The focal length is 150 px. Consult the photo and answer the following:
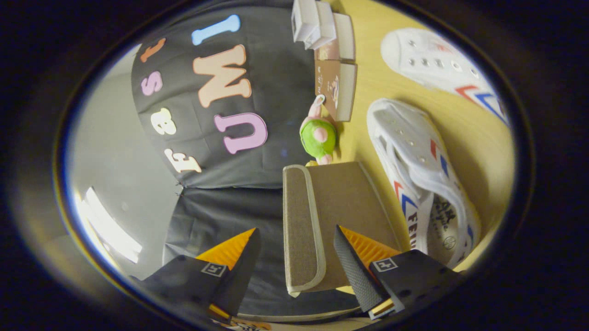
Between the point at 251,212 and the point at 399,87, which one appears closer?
the point at 399,87

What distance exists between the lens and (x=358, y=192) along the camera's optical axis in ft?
0.765

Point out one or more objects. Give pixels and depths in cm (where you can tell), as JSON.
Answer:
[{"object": "storage box", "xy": [322, 220], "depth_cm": 19.8}, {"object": "yellow worktop", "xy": [478, 138]}]

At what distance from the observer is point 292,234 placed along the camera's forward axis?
182 mm

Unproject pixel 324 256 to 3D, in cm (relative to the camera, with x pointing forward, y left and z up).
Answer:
(15.4, -3.2, -11.8)

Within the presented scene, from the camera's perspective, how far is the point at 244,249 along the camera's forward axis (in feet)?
0.313

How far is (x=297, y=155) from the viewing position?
0.966m

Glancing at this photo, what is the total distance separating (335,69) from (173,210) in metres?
1.692

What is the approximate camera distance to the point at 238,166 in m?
1.054

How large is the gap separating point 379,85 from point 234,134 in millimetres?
850

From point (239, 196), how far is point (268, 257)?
60.3 cm

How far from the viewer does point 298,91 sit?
65.1 centimetres

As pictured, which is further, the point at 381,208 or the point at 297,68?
the point at 297,68

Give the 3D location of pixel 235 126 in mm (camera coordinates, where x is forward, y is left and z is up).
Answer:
(805, 368, 305)

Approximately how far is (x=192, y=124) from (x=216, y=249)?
1.019m

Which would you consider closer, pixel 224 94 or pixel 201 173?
pixel 224 94

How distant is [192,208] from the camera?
3.542 feet

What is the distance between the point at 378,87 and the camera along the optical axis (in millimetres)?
190
